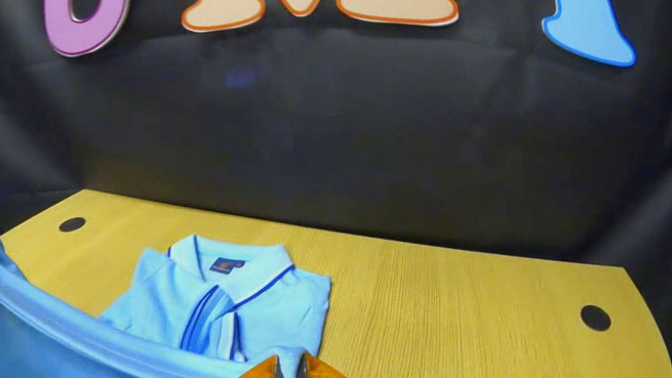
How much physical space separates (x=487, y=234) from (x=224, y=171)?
1.424 feet

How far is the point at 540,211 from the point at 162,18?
66.0cm

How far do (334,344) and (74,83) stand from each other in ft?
2.15

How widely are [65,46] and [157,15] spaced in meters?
0.23

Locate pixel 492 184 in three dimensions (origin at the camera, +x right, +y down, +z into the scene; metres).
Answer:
(0.227, -0.011, 0.434)

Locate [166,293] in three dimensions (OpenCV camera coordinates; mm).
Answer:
(-203, 142, 339)

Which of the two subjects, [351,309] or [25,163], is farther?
[25,163]

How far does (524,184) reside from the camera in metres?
0.42

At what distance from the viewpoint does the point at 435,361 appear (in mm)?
279

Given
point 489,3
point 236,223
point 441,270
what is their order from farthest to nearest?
point 236,223 → point 441,270 → point 489,3

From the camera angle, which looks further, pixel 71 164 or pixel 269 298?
pixel 71 164

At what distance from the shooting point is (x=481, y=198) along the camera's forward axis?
447mm

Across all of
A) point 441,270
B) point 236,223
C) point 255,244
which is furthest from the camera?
point 236,223

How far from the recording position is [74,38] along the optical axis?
15.18 inches

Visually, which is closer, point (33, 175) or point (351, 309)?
point (351, 309)

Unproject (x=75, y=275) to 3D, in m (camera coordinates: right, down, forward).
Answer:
(-0.375, 0.136, 0.347)

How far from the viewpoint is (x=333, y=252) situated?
1.533 ft

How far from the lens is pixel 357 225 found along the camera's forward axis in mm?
511

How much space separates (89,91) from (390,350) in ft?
2.15

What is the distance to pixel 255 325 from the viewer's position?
314 mm

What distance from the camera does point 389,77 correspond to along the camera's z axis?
1.297ft

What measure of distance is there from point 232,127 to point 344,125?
166mm

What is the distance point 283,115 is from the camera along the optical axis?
0.44 metres
